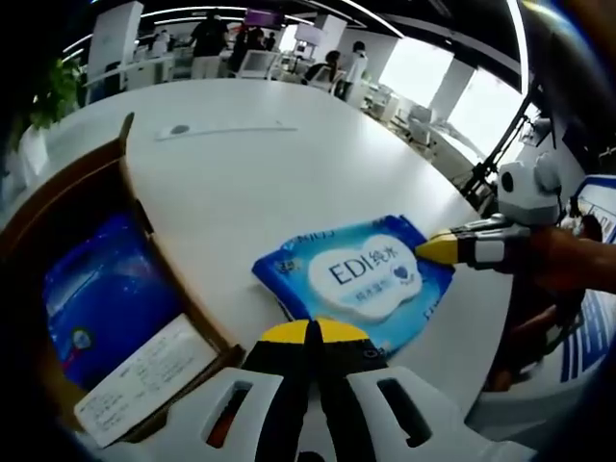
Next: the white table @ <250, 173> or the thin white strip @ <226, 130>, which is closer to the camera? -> white table
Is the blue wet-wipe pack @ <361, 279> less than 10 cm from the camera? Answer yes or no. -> no
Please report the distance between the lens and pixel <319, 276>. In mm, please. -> 142
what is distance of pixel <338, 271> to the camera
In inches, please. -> 5.9
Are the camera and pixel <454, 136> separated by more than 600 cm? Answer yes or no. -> no
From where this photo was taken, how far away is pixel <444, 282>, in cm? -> 17.6
